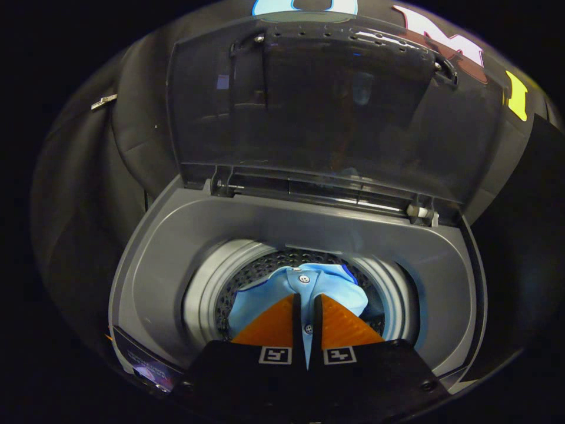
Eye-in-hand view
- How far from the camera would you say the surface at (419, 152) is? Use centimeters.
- 15 cm.
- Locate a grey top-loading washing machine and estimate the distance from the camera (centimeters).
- (176, 247), 19 cm
